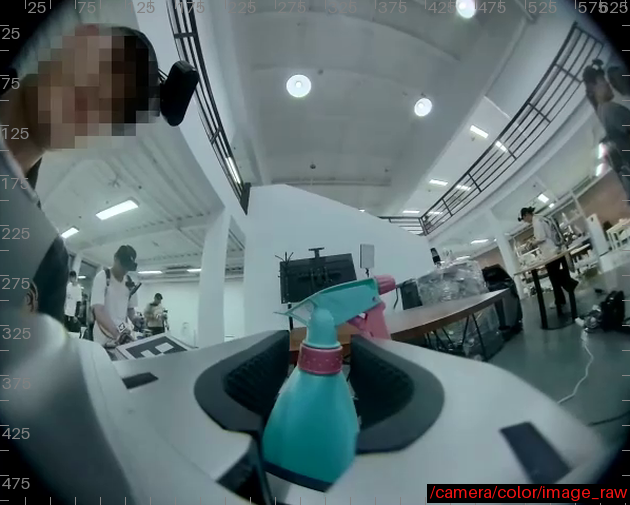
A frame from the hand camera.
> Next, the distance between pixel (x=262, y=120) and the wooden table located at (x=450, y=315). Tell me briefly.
Around 456 centimeters, point to point.
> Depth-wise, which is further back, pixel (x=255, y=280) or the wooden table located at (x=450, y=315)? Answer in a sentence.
It's pixel (x=255, y=280).
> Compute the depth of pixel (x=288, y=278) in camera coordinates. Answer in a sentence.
I'd say 220 centimeters.
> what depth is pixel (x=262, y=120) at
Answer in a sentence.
It's roughly 305 centimeters from the lens.
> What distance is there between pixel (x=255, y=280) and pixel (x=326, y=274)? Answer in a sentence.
My estimate is 108 centimeters.
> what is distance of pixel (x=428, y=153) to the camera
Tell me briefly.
About 362 centimeters.
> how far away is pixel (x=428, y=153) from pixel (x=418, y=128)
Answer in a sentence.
I'd say 86 centimeters.
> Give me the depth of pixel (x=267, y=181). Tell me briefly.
Looks like 455 centimeters.
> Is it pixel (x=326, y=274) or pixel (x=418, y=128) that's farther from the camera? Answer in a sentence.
It would be pixel (x=418, y=128).
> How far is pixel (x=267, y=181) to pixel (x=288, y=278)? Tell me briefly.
About 362 centimeters apart.
